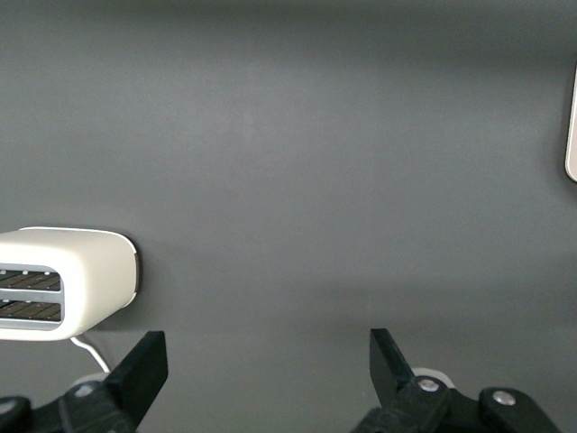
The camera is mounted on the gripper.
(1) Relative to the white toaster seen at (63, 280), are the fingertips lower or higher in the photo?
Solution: lower
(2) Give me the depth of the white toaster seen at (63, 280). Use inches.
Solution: about 17.6 inches
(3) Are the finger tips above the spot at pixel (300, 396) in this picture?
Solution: yes
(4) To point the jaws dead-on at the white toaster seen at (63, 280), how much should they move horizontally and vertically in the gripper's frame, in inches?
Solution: 11.2 inches left, 1.6 inches down
